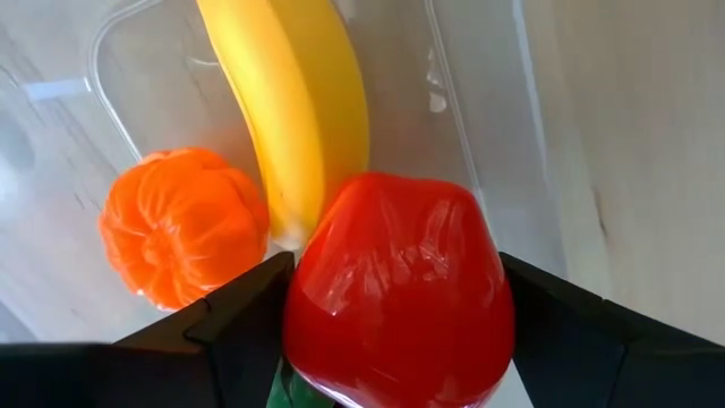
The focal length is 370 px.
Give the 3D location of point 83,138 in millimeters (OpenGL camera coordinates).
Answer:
(-106, 26, -136)

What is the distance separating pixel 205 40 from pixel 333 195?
0.244ft

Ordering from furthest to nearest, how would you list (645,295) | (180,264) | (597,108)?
(645,295)
(597,108)
(180,264)

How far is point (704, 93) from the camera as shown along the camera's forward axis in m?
0.12

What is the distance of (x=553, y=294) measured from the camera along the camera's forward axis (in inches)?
3.03

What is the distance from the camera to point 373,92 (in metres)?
0.12

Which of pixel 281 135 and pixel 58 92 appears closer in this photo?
pixel 281 135

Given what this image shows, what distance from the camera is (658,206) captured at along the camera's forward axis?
13.5 cm

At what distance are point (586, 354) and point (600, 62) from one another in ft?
0.31

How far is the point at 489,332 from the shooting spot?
0.07 meters

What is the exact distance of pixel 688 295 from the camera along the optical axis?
149 mm

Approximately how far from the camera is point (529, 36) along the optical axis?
0.11m

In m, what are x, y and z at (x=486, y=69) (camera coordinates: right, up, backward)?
(0.039, 0.045, -0.119)

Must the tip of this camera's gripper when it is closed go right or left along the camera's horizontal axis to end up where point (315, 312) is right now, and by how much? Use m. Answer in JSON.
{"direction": "left", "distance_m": 0.021}

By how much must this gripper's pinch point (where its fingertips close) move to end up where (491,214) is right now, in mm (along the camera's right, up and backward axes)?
(38, 16, -30)

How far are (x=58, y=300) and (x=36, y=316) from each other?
1.7cm

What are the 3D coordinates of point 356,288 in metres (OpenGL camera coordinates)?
(-0.002, -0.016, -0.074)

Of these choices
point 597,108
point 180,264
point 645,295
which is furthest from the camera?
point 645,295

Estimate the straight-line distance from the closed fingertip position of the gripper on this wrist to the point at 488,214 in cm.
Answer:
5.0

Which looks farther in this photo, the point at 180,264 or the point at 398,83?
the point at 398,83

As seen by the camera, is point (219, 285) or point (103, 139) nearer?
point (219, 285)

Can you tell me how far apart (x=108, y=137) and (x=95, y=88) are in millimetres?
17

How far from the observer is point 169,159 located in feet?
0.36

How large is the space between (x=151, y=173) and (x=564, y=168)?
0.445 feet

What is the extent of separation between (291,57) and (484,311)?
6.8 centimetres

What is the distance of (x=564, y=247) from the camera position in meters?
0.14

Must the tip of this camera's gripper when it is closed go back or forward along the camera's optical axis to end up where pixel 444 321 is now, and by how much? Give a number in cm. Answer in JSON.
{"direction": "back", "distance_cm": 3.7}
